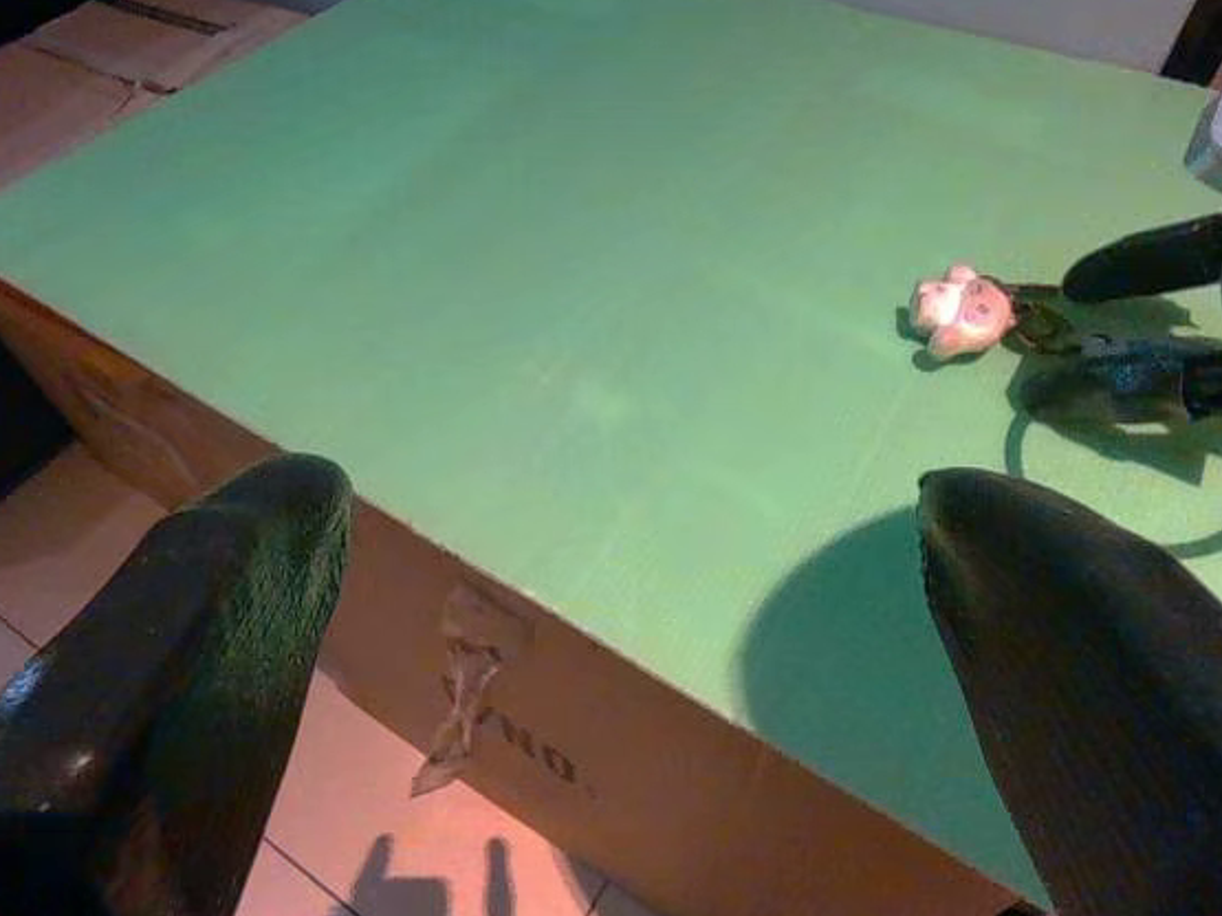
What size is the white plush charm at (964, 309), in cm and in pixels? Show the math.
Actual size ≈ 3.5 cm
Opposite edges: (920, 331), (1003, 290)
Apparent size = √((1003 − 920)² + (331 − 290)²) = 93 px
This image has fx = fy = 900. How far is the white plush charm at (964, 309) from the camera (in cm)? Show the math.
Distance from the camera = focal length × actual size / apparent size = 900 × 3.5 / 93 = 33.9 cm
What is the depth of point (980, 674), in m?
0.09
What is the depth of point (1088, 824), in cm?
7.0
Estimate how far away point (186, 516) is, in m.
0.08
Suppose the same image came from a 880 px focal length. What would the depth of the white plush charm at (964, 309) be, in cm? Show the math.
Distance from the camera = focal length × actual size / apparent size = 880 × 3.5 / 93 = 33.1 cm
